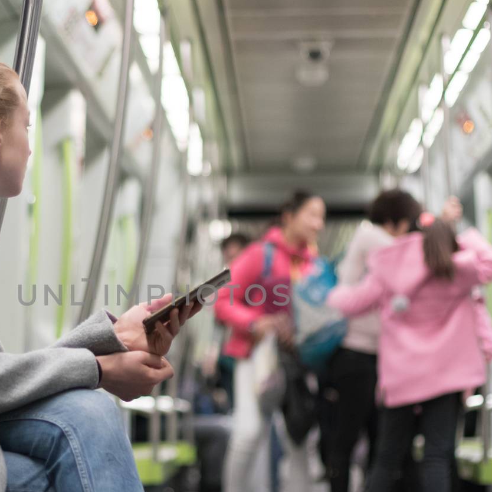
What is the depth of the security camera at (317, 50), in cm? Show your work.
Edge pixels: (299, 50), (331, 50)
Physical size: about 21.1 cm
Apparent size = 331 - 299 = 32 px
Focal length: about 1010 px
Distance = focal length * physical size / apparent size = 1010 * 21.1 / 32 = 666.0 cm
